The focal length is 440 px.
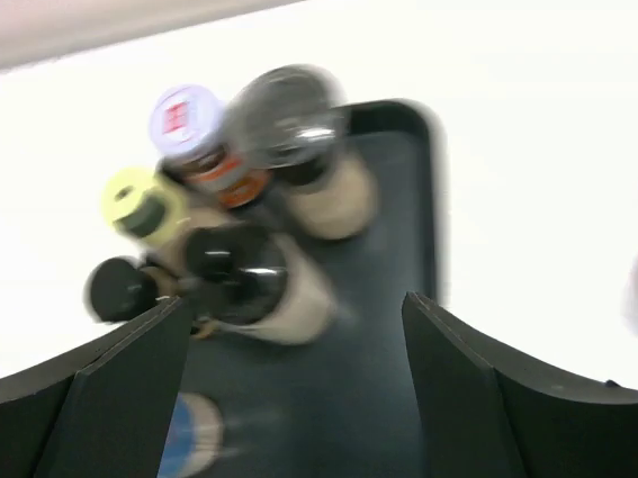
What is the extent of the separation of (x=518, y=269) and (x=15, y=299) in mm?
447

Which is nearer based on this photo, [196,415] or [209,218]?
[196,415]

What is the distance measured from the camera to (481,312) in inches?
11.92

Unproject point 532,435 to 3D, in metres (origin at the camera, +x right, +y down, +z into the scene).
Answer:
(0.030, 0.028, 0.062)

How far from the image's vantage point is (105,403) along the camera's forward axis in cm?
8.7

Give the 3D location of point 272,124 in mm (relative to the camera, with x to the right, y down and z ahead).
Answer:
(-24, -61, 235)

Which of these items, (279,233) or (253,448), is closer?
(253,448)

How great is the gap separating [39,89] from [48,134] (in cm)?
7.3

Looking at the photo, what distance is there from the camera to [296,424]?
31.0 centimetres

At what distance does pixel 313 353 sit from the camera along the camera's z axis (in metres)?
0.32

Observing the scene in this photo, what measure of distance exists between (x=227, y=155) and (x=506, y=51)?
24.2cm

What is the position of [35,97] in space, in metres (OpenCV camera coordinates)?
(-0.331, -0.165, 0.508)

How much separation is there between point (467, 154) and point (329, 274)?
0.14 m

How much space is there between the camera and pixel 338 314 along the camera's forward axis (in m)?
0.33

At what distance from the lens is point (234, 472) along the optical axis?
1.016 feet

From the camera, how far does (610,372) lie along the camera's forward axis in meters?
0.27

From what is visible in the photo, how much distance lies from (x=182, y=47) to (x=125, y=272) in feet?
1.00

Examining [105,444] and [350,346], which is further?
[350,346]

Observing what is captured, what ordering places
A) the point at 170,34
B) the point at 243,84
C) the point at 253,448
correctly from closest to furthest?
1. the point at 253,448
2. the point at 243,84
3. the point at 170,34

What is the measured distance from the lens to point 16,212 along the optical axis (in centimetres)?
45.5

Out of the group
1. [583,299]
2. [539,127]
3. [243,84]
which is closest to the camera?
[583,299]

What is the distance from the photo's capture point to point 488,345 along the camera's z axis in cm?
9.6

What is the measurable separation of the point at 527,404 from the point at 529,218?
0.920 feet
